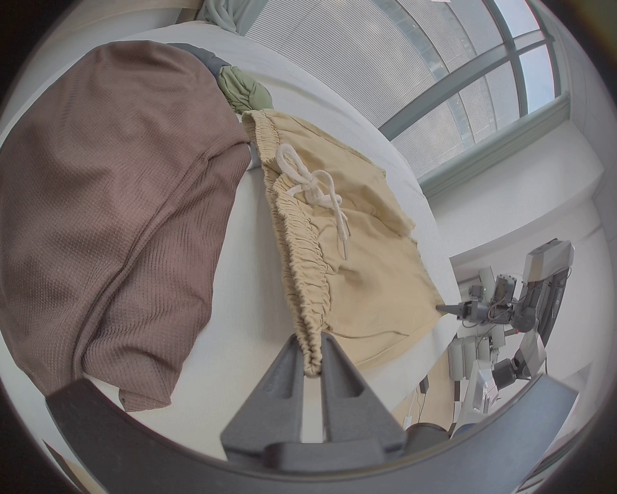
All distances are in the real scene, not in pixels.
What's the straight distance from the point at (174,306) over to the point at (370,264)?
Just about 0.228m.

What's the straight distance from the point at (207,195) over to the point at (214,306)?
Just about 0.098m.

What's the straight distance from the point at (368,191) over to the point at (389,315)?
Just about 0.197m.

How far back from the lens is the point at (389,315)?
That's 0.217m.

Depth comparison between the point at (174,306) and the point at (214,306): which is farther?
The point at (214,306), it's more distant.

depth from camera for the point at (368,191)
Its depth is about 0.260m.

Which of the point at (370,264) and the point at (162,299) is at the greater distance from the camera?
The point at (370,264) is further.

